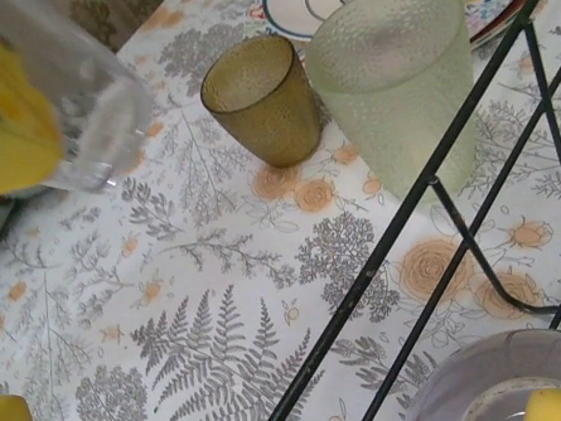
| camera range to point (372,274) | 17.7 cm. |
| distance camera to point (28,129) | 15.3 cm. |
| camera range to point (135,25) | 71.2 cm. |
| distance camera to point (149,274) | 39.1 cm. |
